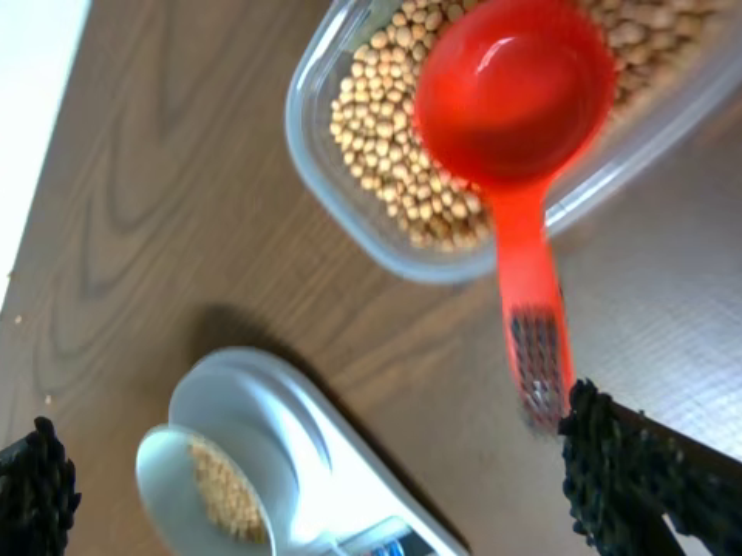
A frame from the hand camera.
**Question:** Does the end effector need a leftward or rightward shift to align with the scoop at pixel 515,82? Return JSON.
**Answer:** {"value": "right"}

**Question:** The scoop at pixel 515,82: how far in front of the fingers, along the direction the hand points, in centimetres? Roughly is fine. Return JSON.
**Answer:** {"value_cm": 12}

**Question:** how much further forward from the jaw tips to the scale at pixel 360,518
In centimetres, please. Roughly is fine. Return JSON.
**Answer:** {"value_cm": 16}

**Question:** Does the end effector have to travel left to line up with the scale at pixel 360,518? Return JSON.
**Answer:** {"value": false}

